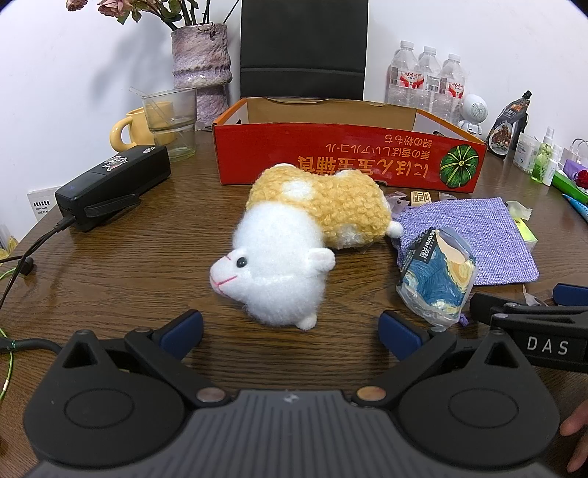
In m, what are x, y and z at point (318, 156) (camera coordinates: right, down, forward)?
(0.027, -0.098, 0.282)

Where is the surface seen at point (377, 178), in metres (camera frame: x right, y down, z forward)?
(0.098, -0.079, 0.300)

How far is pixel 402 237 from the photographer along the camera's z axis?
0.668 feet

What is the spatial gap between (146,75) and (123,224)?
1.901ft

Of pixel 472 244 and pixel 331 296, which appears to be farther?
pixel 472 244

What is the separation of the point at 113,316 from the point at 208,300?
0.072 meters

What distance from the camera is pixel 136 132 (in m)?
0.421

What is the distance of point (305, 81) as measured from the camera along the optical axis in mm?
487

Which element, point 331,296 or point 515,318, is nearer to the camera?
point 515,318

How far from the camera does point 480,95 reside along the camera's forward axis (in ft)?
1.808

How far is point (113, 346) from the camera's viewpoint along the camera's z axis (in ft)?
0.265

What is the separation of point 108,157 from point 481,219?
0.923 meters

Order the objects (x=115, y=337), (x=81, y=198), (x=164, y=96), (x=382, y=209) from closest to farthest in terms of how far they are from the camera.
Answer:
(x=115, y=337) < (x=382, y=209) < (x=81, y=198) < (x=164, y=96)

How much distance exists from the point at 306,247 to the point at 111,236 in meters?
0.203

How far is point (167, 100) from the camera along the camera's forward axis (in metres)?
0.318

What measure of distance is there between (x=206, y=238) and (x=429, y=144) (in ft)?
0.840

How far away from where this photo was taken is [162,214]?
25.7cm

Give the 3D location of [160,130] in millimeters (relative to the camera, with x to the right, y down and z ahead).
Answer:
(-192, -171, 342)

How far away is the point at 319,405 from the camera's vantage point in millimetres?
56

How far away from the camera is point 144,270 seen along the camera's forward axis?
0.631 ft

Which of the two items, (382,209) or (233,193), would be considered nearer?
(382,209)

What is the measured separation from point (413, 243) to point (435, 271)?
2.7 centimetres

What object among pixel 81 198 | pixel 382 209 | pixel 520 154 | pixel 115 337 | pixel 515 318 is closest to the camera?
pixel 515 318
